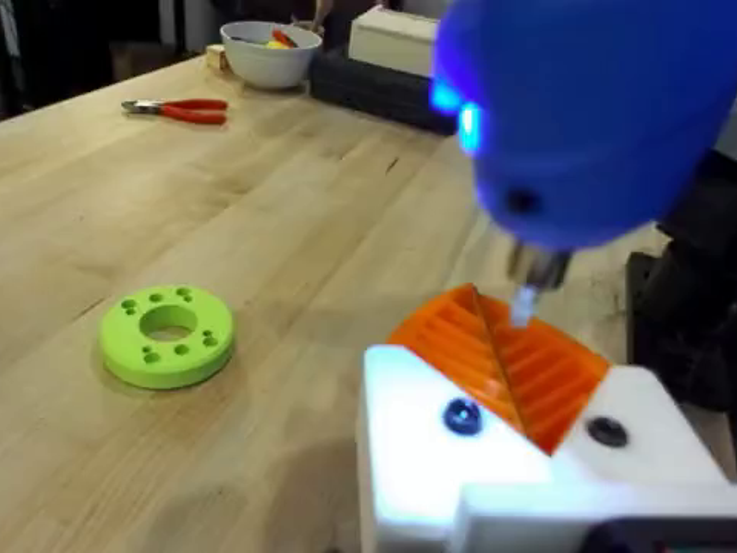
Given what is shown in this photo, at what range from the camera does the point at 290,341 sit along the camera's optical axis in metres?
0.41

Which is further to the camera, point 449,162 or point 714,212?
point 449,162

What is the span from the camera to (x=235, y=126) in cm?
71.9

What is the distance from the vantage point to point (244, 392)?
362 mm

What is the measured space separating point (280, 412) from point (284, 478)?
4.8 cm

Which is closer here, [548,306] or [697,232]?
[697,232]

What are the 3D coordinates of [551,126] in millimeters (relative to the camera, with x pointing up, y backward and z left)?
(21, -79, -25)

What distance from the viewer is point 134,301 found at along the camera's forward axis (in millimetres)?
387

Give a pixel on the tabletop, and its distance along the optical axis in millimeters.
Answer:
[37, 215], 488 millimeters

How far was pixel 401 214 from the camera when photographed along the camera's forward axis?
0.59 m

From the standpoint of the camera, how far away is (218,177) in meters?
0.60

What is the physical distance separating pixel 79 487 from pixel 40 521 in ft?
0.08

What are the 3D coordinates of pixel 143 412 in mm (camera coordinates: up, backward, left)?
(-84, -336, 138)

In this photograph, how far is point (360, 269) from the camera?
49.8 centimetres

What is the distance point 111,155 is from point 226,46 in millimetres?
306

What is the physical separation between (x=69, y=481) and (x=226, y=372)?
11.4 centimetres

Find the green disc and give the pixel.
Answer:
(168, 334)

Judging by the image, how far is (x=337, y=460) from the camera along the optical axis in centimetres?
33.2

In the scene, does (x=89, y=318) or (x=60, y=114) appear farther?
(x=60, y=114)
